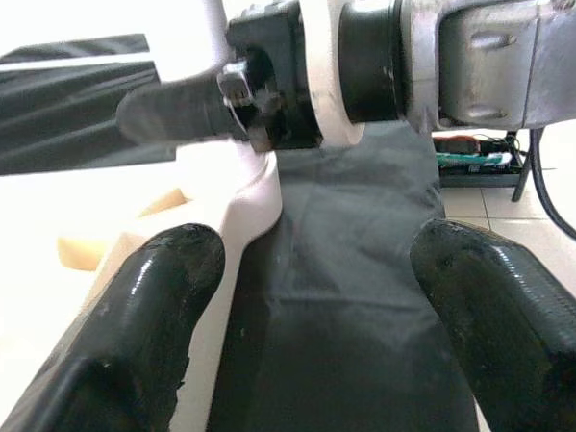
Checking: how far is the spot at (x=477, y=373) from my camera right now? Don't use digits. seven centimetres
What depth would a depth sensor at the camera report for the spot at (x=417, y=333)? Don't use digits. eighteen centimetres
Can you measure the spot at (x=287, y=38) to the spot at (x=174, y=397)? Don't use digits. ten centimetres
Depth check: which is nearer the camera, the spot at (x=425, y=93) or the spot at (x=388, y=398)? the spot at (x=425, y=93)
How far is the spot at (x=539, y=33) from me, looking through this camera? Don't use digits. nine centimetres
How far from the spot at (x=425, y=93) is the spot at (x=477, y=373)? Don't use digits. eight centimetres
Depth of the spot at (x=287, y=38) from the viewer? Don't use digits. twelve centimetres
